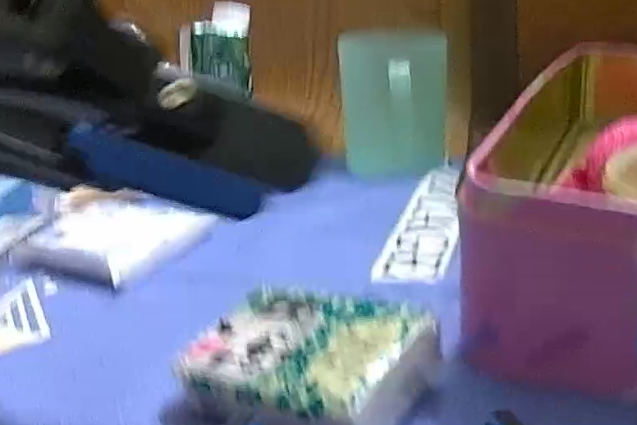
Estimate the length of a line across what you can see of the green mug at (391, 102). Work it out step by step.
Physical size ≈ 7.1 cm
Endpoints: (341, 102), (446, 102)
Size in the image = 446 − 341 = 105 px
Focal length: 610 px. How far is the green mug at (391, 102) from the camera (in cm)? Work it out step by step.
Distance from the camera = focal length × physical size / size in the image = 610 × 7.1 / 105 = 41.2 cm
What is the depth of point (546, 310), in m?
0.181
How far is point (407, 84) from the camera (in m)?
0.366
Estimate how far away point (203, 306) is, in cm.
26.5
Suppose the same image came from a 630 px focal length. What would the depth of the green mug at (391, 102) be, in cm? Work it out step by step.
Distance from the camera = focal length × physical size / size in the image = 630 × 7.1 / 105 = 42.6 cm
